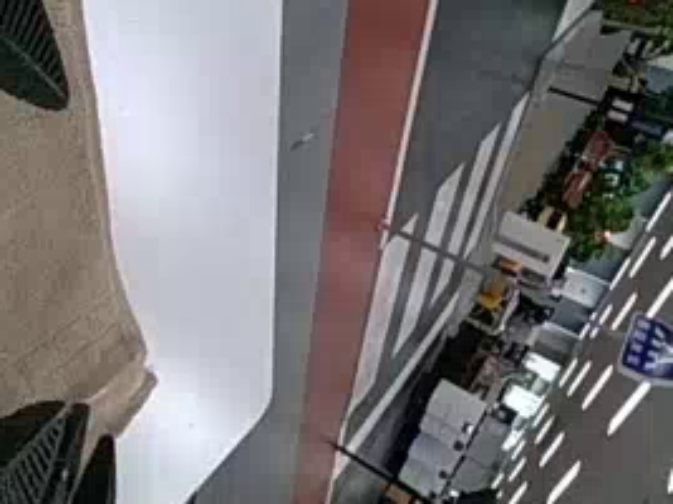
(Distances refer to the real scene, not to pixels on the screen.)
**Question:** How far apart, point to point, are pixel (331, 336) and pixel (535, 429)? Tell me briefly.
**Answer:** Somewhere around 8.94 metres.

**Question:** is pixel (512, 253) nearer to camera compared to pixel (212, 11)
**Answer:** No.

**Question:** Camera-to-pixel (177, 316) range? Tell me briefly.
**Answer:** Approximately 0.52 metres.

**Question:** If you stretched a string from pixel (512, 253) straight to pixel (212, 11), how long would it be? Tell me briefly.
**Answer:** Just about 7.64 metres.

